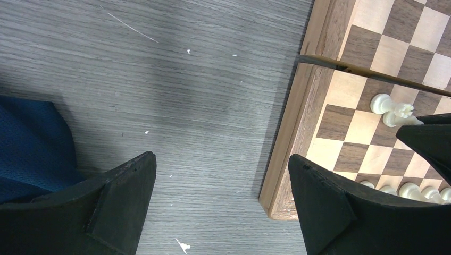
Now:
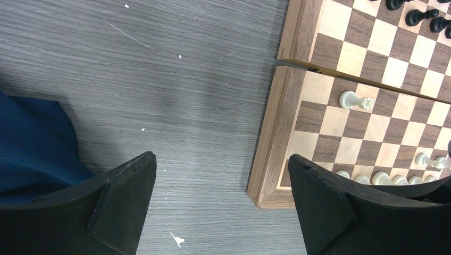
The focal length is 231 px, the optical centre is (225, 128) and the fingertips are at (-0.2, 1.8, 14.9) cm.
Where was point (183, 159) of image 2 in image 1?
[190, 164]
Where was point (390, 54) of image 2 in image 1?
[437, 50]
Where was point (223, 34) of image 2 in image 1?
[238, 24]
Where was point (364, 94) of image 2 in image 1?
[400, 97]
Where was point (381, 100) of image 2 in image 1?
[419, 103]
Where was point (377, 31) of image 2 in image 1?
[424, 22]
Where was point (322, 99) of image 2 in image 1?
[351, 102]
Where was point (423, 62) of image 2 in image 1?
out of view
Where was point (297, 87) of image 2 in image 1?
[322, 89]
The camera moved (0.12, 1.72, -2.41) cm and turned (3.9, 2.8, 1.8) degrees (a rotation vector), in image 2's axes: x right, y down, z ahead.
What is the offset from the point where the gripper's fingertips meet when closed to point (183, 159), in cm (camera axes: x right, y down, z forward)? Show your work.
Match in image 1: (190, 164)
Lens distortion: small
Corrected for the turn = (190, 164) rotated by (-3.9, -2.8, -1.8) degrees = (179, 182)
Parallax in y = 182 - 159 = 23 px
Pixels from centre = 182 - 128 = 54 px
Depth = (focal length · move down - pixels from centre · move ahead) / parallax = (231 · 1.72 - 54 · (-2.41)) / 23 = (397.32 - (-130.14)) / 23 = 527.46 / 23 = 22.9 cm
Right of the camera = (x - centre x) · depth / focal length = (183 - 225) · 22.9 / 231 = -4.2 cm
Down from the camera = (y - centre y) · depth / focal length = (159 - 128) · 22.9 / 231 = 3.1 cm
Offset = (right, down, depth) - fingertips = (-4.2, 3.1, 22.9) - (-0.2, 1.8, 14.9) = (-4.0, 1.3, 8.0) cm
If I closed now, would that point be between the fingertips? no
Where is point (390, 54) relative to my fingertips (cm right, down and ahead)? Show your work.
Match in image 1: (437, 50)
Lens distortion: small
Corrected for the turn = (437, 50) rotated by (-3.9, -2.8, -1.8) degrees = (411, 64)
Parallax in x = 411 - 390 = 21 px
Pixels from centre = 411 - 225 = 186 px
Depth = (focal length · move right - pixels from centre · move ahead) / parallax = (231 · 0.12 - 186 · (-2.41)) / 21 = (27.72 - (-448.26)) / 21 = 475.98 / 21 = 22.7 cm
Right of the camera ≈ 16.5 cm
Down from the camera ≈ -7.5 cm
Offset = (right, down, depth) - fingertips = (16.5, -7.5, 22.7) - (-0.2, 1.8, 14.9) = (16.7, -9.3, 7.8) cm
If I closed now, would that point be between the fingertips? no
